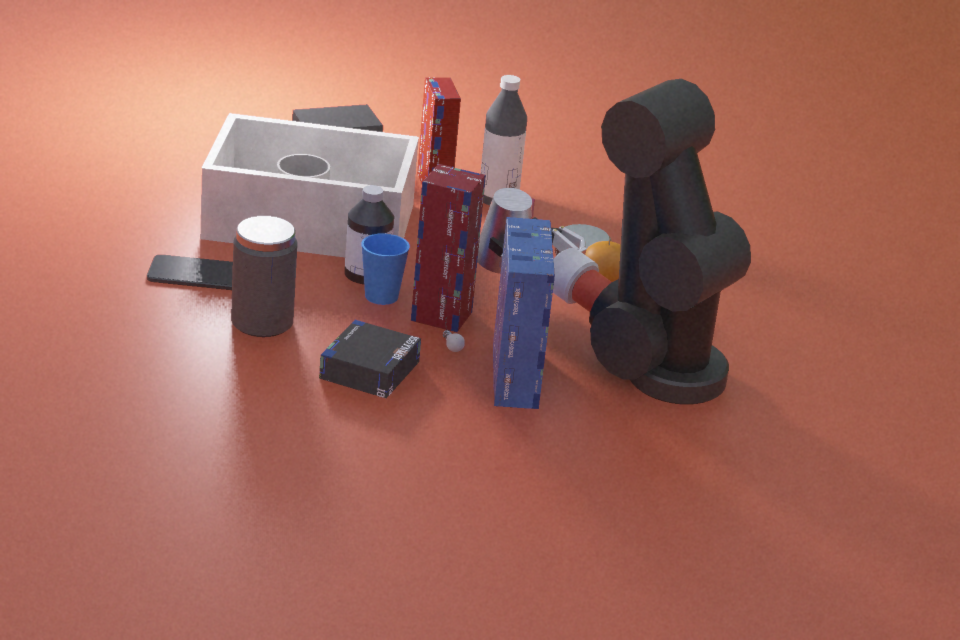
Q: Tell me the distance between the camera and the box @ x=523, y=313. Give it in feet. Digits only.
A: 9.1
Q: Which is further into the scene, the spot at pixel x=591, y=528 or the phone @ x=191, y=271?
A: phone @ x=191, y=271
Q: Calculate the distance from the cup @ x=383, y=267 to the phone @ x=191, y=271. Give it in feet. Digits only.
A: 1.0
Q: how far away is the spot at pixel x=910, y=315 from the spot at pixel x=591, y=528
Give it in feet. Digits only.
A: 2.6
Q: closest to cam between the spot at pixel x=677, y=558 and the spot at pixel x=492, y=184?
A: spot at pixel x=677, y=558
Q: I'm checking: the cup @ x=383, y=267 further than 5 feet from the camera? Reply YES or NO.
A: YES.
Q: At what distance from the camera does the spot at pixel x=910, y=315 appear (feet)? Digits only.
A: 10.5
